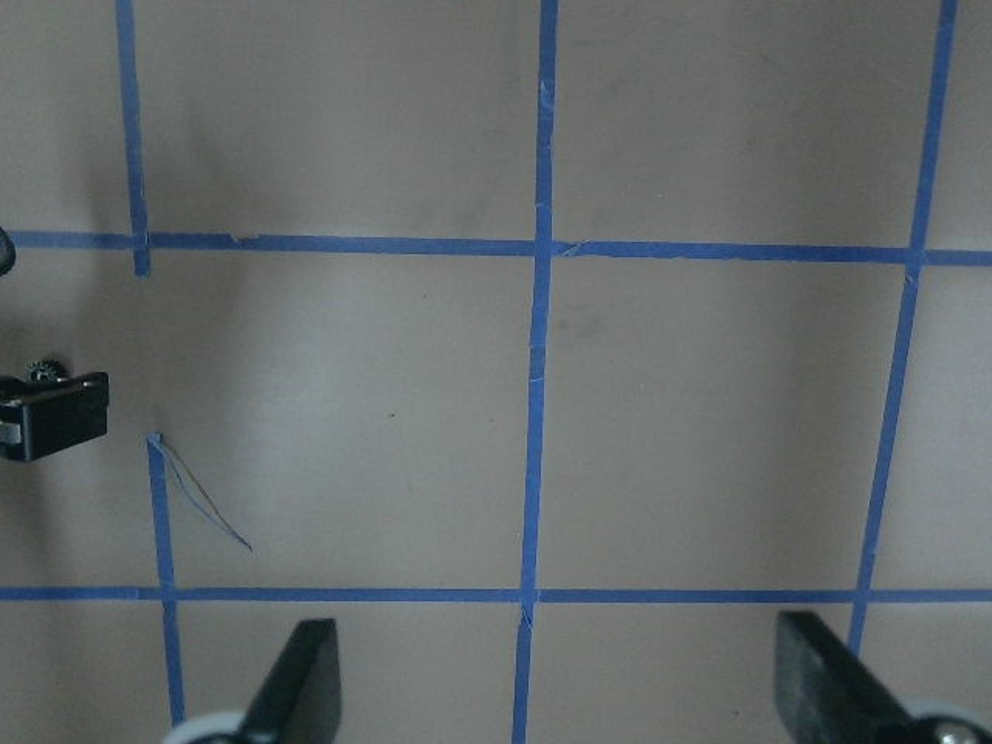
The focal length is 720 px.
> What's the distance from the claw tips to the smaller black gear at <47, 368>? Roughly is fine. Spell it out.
forty-two centimetres
